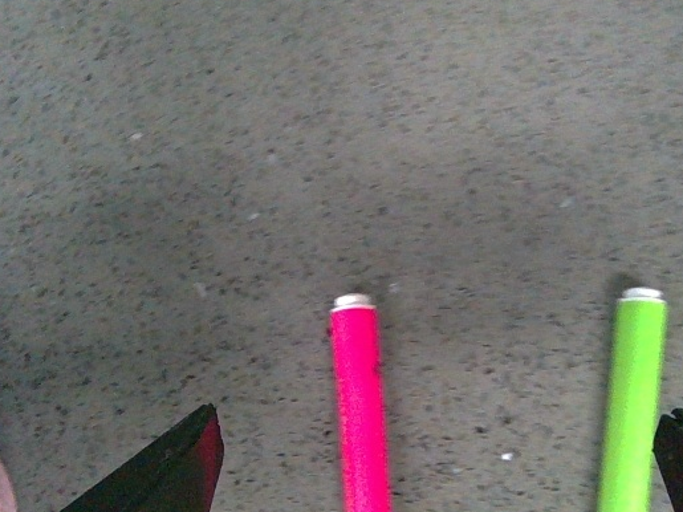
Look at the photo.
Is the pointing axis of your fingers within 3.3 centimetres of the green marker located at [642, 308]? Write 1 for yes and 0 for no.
0
